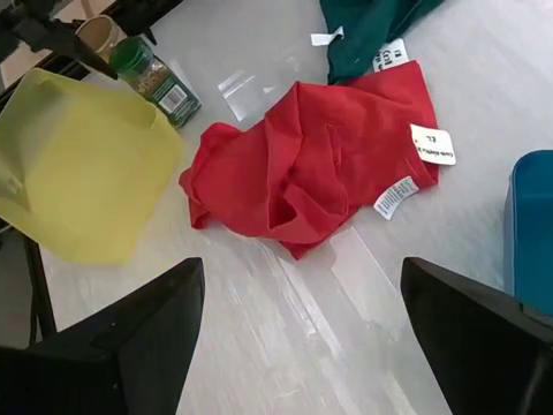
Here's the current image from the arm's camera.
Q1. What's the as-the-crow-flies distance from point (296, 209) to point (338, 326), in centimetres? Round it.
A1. About 11 centimetres, straight-line.

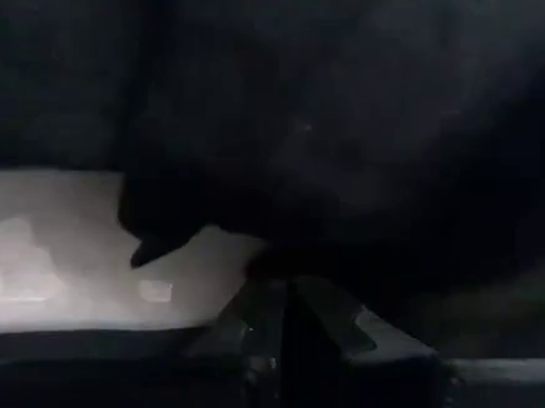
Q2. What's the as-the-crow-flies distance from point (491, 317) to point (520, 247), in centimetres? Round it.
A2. About 2 centimetres, straight-line.

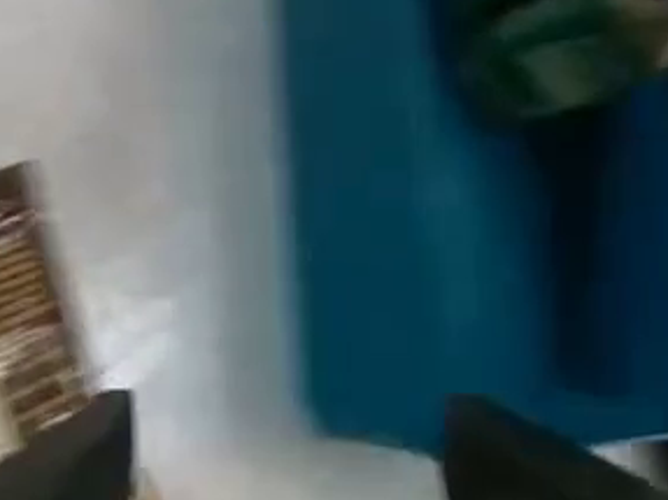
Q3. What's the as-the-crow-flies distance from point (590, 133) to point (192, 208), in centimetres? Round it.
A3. About 23 centimetres, straight-line.

